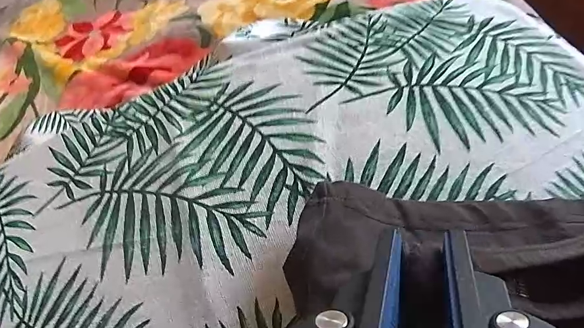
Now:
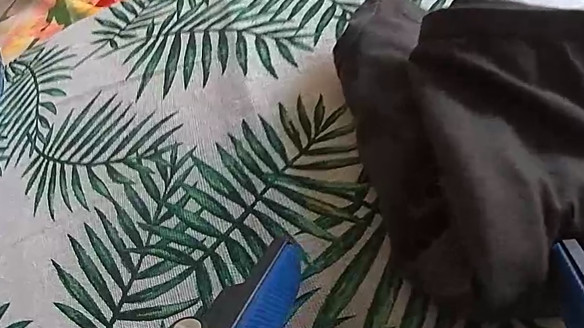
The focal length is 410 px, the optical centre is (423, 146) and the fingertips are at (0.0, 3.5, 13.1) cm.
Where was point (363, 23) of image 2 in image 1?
[311, 235]
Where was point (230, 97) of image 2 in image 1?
[190, 294]
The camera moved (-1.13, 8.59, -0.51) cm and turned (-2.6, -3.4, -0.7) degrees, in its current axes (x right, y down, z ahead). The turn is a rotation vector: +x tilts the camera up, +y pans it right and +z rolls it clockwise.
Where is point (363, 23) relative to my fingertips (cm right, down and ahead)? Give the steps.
Same point in image 1: (311, 235)
Lens distortion: small
Without the rotation = (311, 235) rotated by (2.6, 3.4, 0.7) degrees = (337, 213)
Parallax in y = 213 - 23 = 190 px
Pixels from centre = 213 - 146 = 67 px
Depth = (focal length · move down - pixels from centre · move ahead) / parallax = (410 · 8.59 - 67 · (-0.51)) / 190 = (3521.9 - (-34.17)) / 190 = 3556.07 / 190 = 18.7 cm
Right of the camera ≈ -2.9 cm
Down from the camera ≈ -5.8 cm
Offset = (right, down, depth) - fingertips = (-2.9, -5.8, 18.7) - (0.0, 3.5, 13.1) = (-2.9, -9.3, 5.6) cm
Between the fingers? no
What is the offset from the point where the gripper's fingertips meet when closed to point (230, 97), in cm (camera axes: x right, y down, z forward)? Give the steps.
Same point in image 1: (190, 294)
Lens distortion: too large to triangulate
Estimated depth ≈ 18.0 cm
Right of the camera ≈ -9.3 cm
Down from the camera ≈ -2.3 cm
Offset = (right, down, depth) - fingertips = (-9.3, -2.3, 18.0) - (0.0, 3.5, 13.1) = (-9.3, -5.8, 4.9) cm
Between the fingers? no
